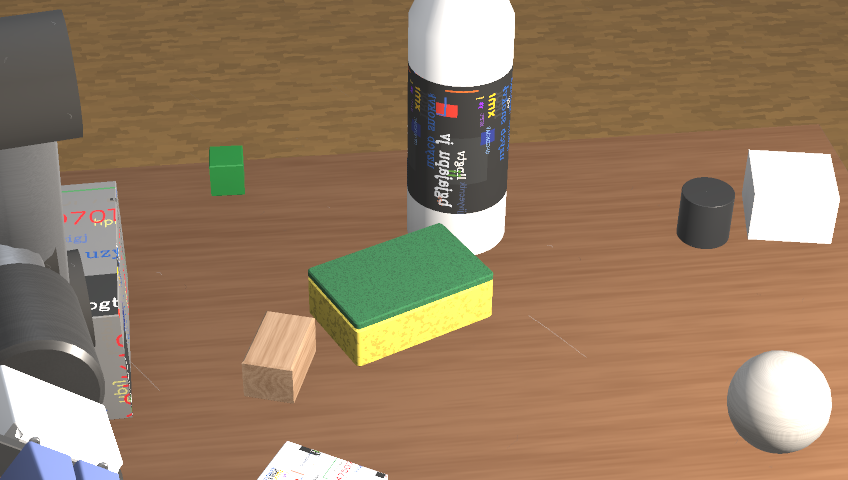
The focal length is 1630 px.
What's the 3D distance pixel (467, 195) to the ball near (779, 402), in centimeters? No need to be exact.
29 centimetres.

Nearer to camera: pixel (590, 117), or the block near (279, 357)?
The block near (279, 357).

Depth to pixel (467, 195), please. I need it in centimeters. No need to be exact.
120 centimetres.

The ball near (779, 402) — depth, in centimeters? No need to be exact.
103 centimetres.

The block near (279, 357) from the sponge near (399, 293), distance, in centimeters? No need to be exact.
10 centimetres.

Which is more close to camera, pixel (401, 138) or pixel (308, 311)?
Pixel (308, 311).

